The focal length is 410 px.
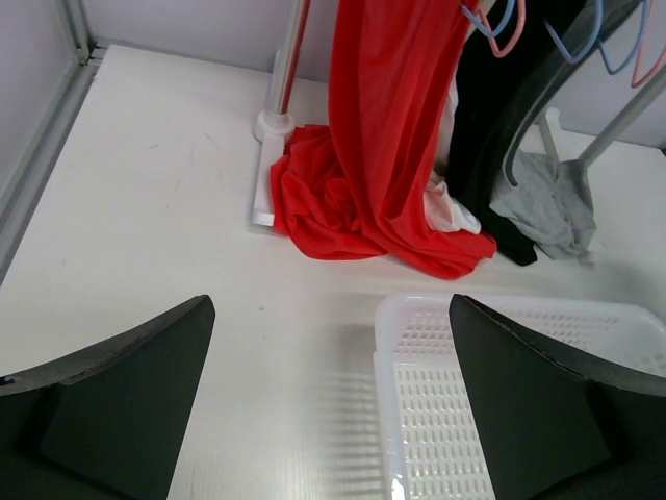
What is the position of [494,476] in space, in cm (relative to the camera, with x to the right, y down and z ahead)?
(4.4, 6.0, 11.1)

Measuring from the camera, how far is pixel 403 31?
37.7 cm

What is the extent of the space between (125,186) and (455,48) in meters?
0.404

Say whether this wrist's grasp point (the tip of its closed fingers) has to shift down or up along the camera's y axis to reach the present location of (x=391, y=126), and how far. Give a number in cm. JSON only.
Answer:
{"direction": "up", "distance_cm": 14.2}

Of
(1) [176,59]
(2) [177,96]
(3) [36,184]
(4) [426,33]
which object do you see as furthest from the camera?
(1) [176,59]

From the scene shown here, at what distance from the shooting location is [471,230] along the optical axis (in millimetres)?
535

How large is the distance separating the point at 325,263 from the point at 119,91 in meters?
0.396

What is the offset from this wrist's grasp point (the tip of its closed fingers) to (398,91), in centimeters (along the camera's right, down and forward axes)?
(5.8, -16.7, 21.9)

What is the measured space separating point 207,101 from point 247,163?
0.135m

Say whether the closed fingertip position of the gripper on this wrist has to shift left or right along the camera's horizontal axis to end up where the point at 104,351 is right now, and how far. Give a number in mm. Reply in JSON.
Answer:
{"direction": "left", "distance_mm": 50}

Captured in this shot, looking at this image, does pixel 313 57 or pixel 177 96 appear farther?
pixel 313 57

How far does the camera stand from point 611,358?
480mm

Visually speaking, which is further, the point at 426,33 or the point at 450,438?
the point at 450,438

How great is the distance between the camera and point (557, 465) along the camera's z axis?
79 mm

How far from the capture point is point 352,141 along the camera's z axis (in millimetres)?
518

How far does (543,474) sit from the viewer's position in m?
0.084

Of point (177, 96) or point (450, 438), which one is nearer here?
point (450, 438)

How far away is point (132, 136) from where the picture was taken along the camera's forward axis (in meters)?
0.546

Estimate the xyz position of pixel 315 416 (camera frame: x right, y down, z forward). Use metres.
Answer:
(-0.020, 0.161, 0.411)

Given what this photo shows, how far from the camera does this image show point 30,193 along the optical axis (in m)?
0.476

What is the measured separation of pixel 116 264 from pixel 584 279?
0.635m

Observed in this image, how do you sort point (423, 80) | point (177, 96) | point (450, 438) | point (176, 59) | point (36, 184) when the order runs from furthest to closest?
point (176, 59) > point (177, 96) > point (36, 184) > point (450, 438) > point (423, 80)

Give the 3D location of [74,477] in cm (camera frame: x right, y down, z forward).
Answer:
(-4.7, 4.0, 7.3)

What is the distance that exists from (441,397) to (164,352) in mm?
401

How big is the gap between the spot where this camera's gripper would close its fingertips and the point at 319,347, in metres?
0.313

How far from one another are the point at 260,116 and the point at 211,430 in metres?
0.419

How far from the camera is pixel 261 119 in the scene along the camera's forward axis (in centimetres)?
58.5
